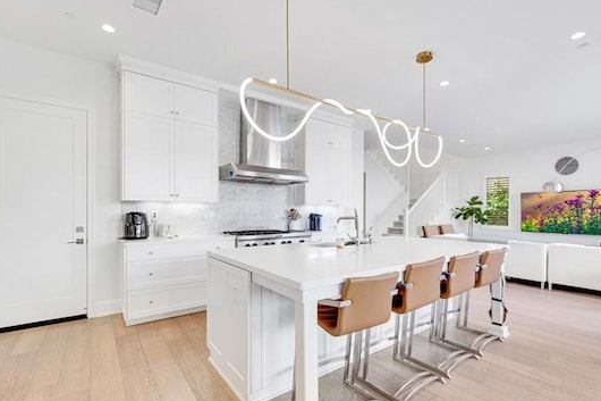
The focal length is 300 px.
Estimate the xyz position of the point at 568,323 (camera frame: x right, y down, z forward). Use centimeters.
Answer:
(296, 135, 316)

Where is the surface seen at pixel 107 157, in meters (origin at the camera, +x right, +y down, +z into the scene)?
(-2.24, -0.49, 3.67)

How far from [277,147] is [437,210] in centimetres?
532

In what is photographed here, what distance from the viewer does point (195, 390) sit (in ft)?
6.73

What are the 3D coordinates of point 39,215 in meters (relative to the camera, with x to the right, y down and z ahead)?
(-2.72, 0.16, 3.30)

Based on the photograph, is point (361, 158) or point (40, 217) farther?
point (361, 158)

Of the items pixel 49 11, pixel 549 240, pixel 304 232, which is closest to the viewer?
pixel 49 11

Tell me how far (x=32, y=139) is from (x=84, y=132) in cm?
45

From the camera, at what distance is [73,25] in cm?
292

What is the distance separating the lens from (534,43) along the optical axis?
2.94 m

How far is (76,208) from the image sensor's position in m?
3.47

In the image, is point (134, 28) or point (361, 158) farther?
point (361, 158)

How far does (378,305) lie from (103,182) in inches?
135

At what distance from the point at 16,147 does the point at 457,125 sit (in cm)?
641

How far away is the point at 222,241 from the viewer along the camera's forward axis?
3.76m

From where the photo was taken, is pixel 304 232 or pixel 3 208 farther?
pixel 304 232

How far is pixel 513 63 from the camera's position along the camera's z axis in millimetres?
3338

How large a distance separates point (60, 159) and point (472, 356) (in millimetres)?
4511

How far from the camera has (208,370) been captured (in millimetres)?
2293

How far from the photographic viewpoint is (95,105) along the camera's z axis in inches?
143

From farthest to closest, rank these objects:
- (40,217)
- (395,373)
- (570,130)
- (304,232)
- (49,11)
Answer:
(570,130) > (304,232) > (40,217) > (49,11) > (395,373)

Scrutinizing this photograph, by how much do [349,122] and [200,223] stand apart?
10.3 ft

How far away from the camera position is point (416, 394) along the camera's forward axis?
1.97m
